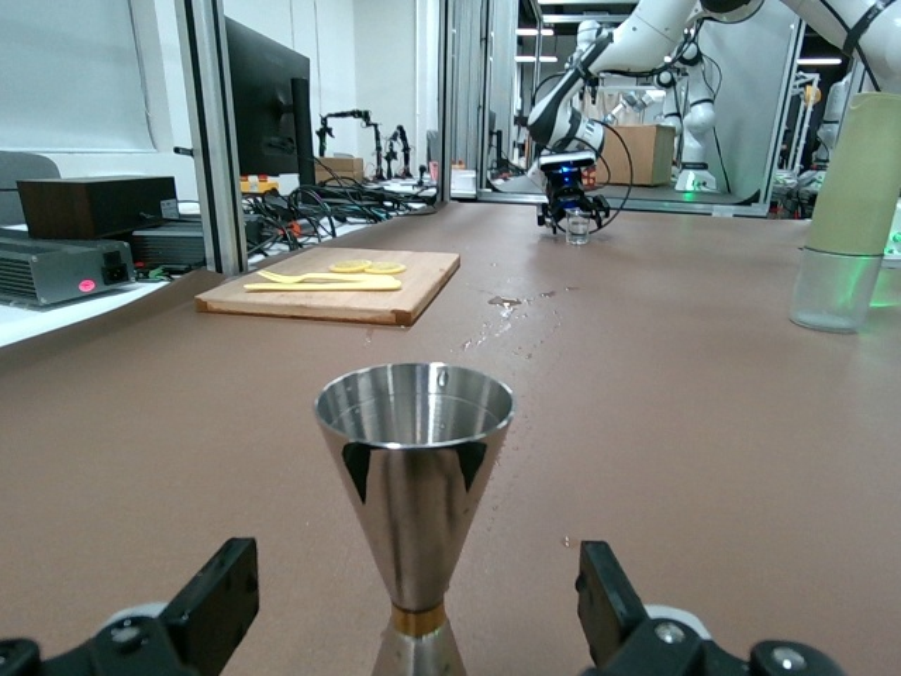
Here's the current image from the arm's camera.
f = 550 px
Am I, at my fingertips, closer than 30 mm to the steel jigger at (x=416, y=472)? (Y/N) N
